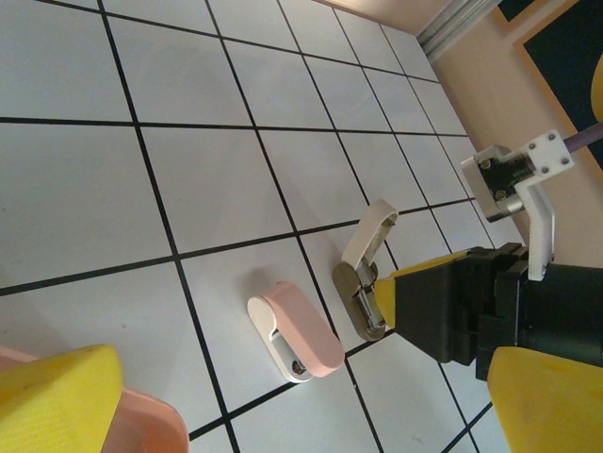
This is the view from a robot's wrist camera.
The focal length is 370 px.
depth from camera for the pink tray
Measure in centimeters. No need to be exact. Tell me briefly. Depth: 18cm.
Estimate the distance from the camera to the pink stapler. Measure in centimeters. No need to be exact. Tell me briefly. 22cm or so.
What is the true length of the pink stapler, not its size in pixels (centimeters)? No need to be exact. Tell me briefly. close to 6cm
